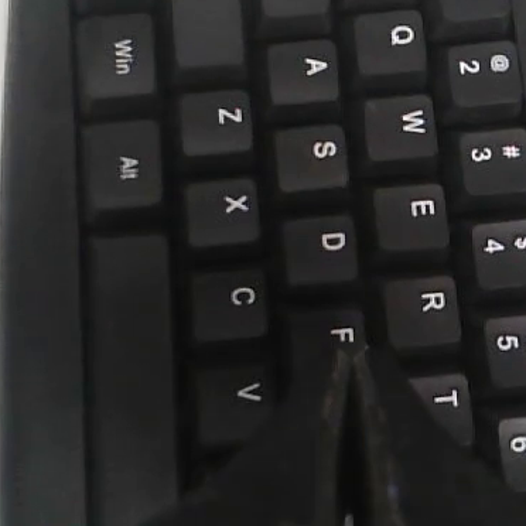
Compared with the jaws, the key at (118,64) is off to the left.
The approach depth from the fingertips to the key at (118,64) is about 4.8 cm.
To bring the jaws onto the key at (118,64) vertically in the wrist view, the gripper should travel 5.7 cm up.
